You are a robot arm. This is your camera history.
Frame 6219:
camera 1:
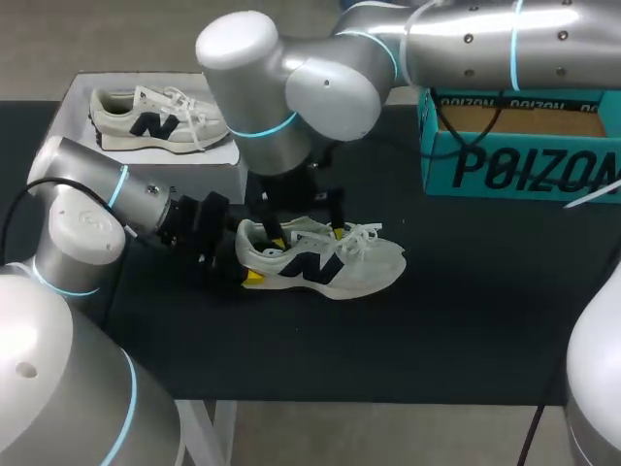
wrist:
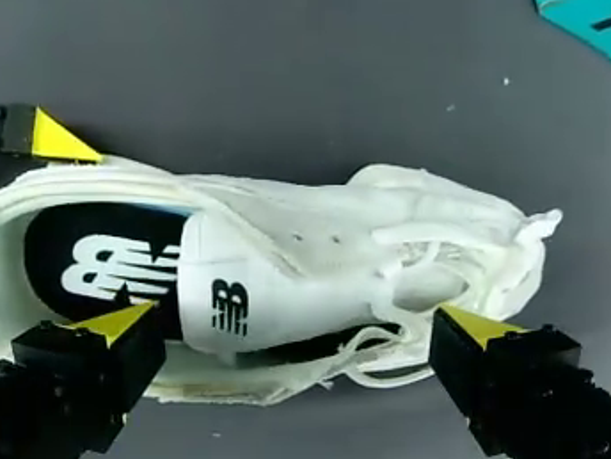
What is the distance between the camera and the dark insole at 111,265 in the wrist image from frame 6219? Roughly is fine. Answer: 15 centimeters
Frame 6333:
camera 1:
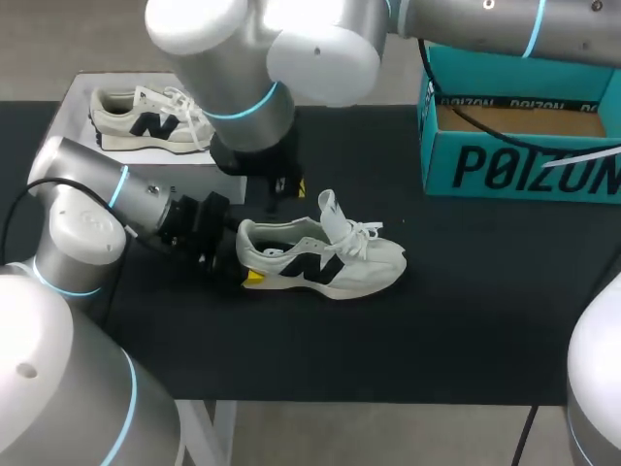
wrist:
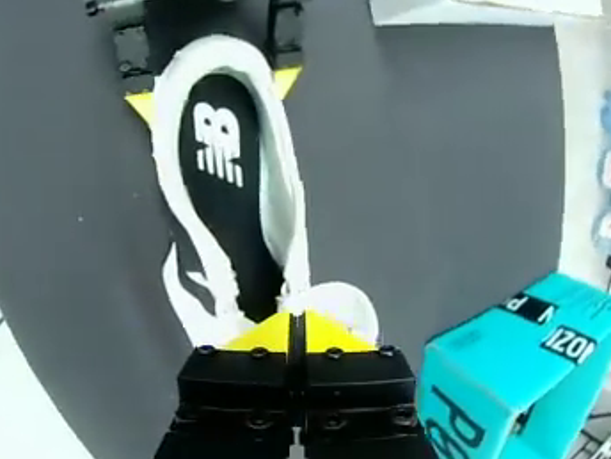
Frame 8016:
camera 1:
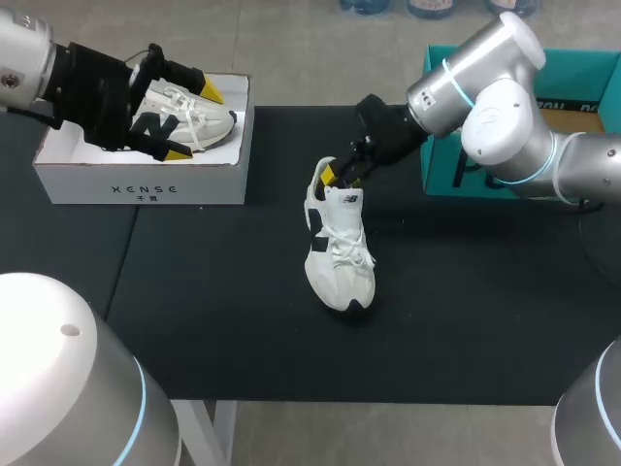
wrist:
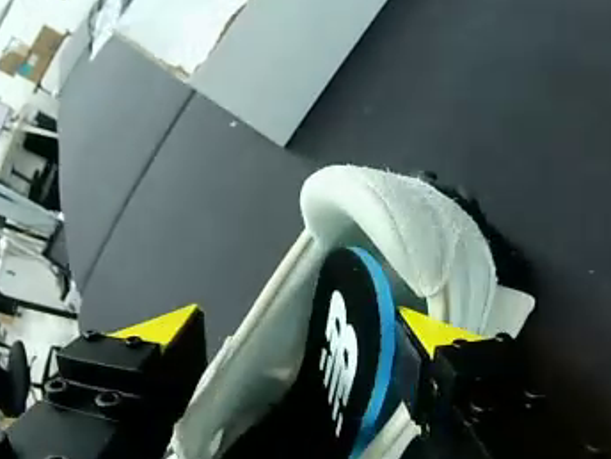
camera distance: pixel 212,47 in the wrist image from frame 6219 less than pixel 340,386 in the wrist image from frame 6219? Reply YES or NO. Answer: YES
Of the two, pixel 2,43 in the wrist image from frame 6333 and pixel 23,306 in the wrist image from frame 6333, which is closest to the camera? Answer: pixel 2,43 in the wrist image from frame 6333
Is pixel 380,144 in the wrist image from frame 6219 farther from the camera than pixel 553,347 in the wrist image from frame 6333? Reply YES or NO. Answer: NO
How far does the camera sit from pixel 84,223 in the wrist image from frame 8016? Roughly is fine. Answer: 54 centimeters
